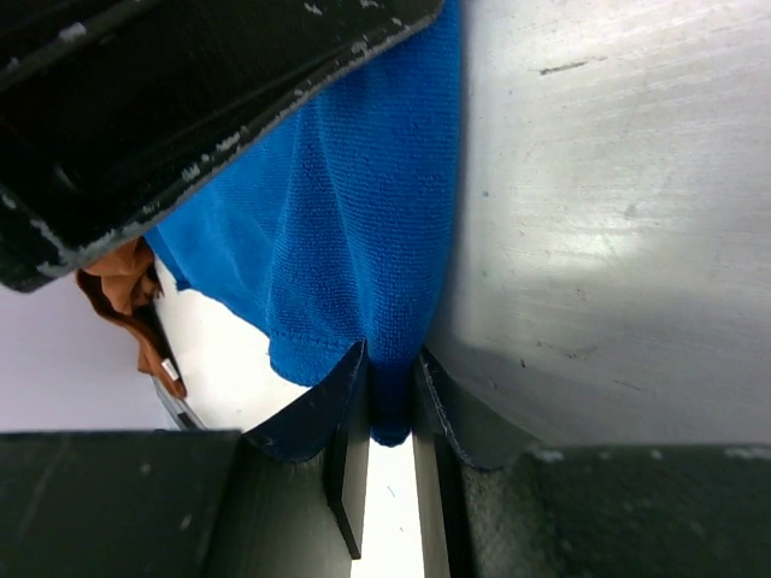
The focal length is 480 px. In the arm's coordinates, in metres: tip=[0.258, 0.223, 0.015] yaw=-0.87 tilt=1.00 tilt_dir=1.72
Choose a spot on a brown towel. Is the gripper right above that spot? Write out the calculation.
Brown towel: at (122, 285)
Spot straight below the gripper: (411, 345)
Gap right in the image ≈ -0.414 m
Gap up in the image ≈ -0.110 m, after correcting for the viewing angle (in raw pixels, the point is above the landing spot)
Image right, in the arm's axes = (cos(yaw), sin(yaw)) = (cos(-0.87), sin(-0.87)) = (0.645, -0.764)
Image up, in the arm's axes = (-sin(yaw), cos(yaw)) = (0.764, 0.645)
Move = gap right × image right + gap up × image up = -0.414 × (0.645, -0.764) + (-0.110) × (0.764, 0.645) = (-0.351, 0.245) m
Target = tip + move = (0.258, 0.223) + (-0.351, 0.245) = (-0.093, 0.468) m
Length of the move = √((-0.351)² + 0.245²) = 0.428 m
Lined up (within 0.02 m)? 0.428 ≥ 0.02, so no
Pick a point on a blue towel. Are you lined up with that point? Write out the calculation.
Blue towel: at (319, 235)
Spot straight below the gripper: (411, 345)
Gap right in the image ≈ -0.021 m
Gap up in the image ≈ 0.034 m
Image right, in the arm's axes = (cos(yaw), sin(yaw)) = (cos(-0.87), sin(-0.87)) = (0.645, -0.764)
Image up, in the arm's axes = (-sin(yaw), cos(yaw)) = (0.764, 0.645)
Move = gap right × image right + gap up × image up = -0.021 × (0.645, -0.764) + 0.034 × (0.764, 0.645) = (0.012, 0.038) m
Target = tip + move = (0.258, 0.223) + (0.012, 0.038) = (0.270, 0.261) m
Length of the move = √(0.012² + 0.038²) = 0.040 m
Lined up (within 0.02 m)? 0.040 ≥ 0.02, so no
